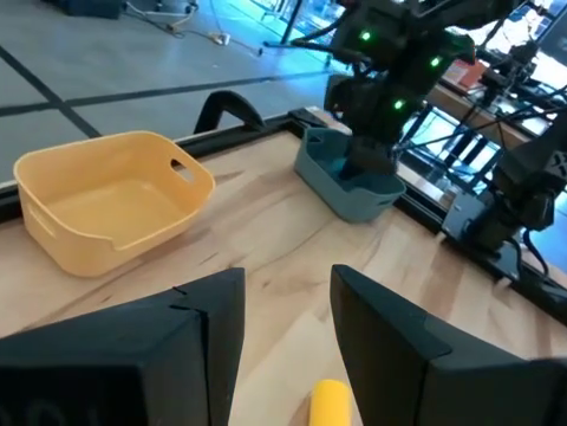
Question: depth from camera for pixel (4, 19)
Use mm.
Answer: Roughly 2307 millimeters.

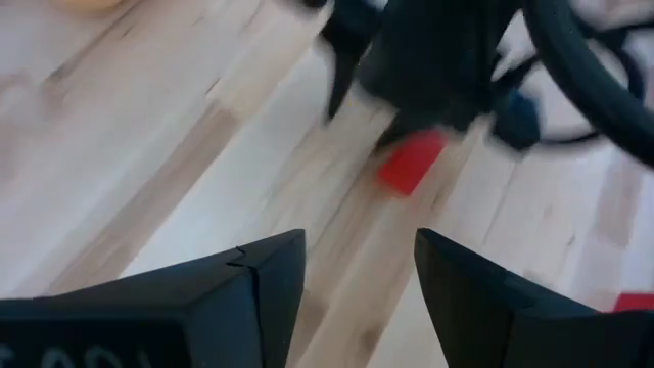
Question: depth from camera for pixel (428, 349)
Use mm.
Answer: Roughly 245 millimeters.

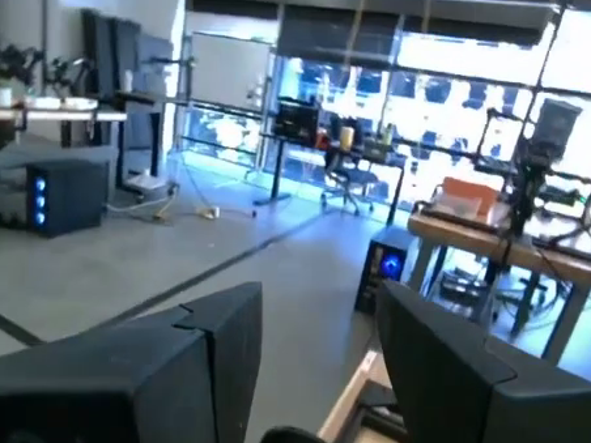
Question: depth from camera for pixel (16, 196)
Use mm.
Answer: Roughly 3064 millimeters.

